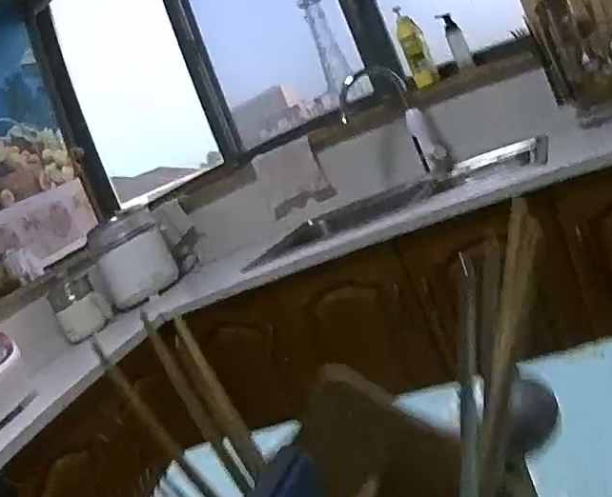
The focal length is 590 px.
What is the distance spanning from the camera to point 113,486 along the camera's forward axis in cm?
126.3

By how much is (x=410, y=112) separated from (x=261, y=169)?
569 mm

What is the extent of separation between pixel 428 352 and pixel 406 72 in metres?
0.939

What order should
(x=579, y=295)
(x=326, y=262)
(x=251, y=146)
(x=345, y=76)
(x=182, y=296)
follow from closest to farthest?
(x=579, y=295) < (x=326, y=262) < (x=182, y=296) < (x=345, y=76) < (x=251, y=146)

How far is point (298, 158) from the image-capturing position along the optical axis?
189.0 centimetres

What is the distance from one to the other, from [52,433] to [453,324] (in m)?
0.950

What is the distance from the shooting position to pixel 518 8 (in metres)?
1.669

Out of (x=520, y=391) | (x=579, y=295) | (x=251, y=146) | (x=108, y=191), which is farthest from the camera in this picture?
(x=108, y=191)

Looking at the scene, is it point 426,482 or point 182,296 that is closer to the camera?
point 426,482

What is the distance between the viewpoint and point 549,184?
43.88 inches

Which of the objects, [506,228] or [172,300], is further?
[172,300]

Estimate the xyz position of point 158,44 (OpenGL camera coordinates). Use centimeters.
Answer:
(-62.1, 80.0, -219.9)

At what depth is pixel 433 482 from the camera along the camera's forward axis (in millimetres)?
226

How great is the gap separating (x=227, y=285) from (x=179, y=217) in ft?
2.292

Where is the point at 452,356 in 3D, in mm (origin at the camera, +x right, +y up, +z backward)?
(335, -250, -1310)

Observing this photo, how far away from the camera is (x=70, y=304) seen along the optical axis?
182.5cm

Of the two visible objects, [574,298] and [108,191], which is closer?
[574,298]

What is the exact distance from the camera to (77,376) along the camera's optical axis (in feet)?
4.355

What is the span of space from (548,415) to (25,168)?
7.660 feet

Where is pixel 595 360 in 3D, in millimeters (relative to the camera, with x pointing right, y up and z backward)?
(253, -99, -467)

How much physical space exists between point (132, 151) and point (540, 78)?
5.309ft

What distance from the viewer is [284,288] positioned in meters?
1.425

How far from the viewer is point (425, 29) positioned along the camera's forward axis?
1.764 metres
